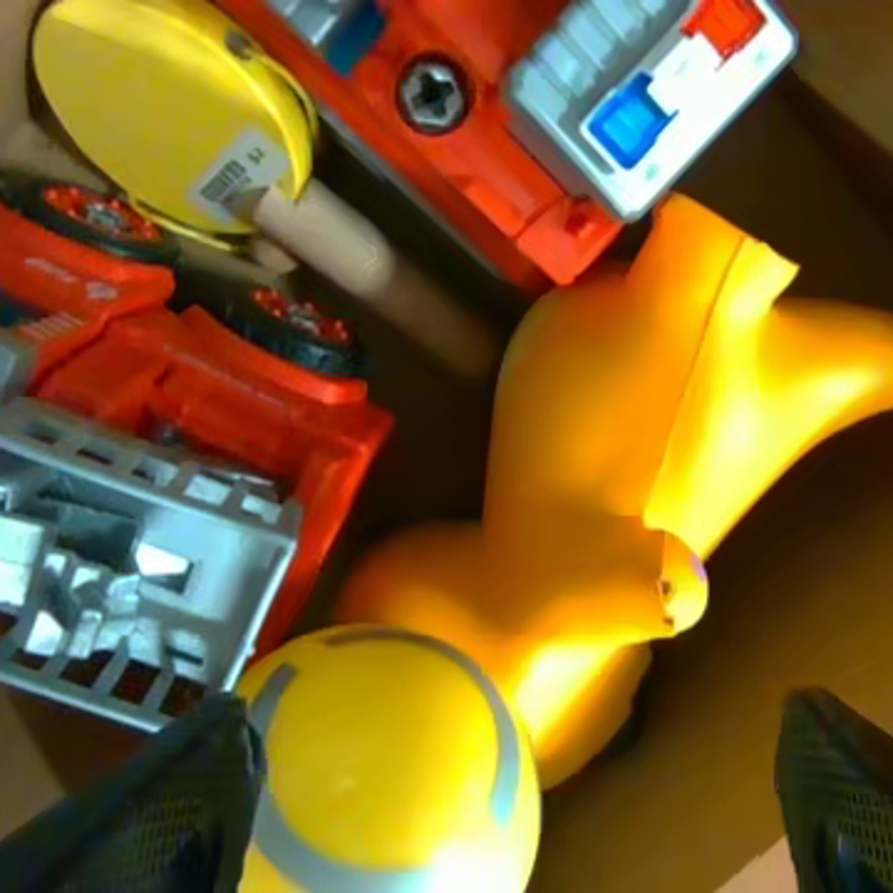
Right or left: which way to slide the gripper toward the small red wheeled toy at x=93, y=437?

left

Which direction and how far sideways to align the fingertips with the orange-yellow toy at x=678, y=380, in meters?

right 0.027 m

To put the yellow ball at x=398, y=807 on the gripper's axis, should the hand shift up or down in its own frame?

down

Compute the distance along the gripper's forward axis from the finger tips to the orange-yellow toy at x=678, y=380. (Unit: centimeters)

5.9 cm

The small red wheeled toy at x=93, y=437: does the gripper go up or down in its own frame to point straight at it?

up

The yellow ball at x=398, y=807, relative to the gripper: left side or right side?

left

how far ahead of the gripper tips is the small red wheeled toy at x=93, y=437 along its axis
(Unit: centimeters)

3.1 cm

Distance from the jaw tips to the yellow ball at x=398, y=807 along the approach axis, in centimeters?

0.7 cm

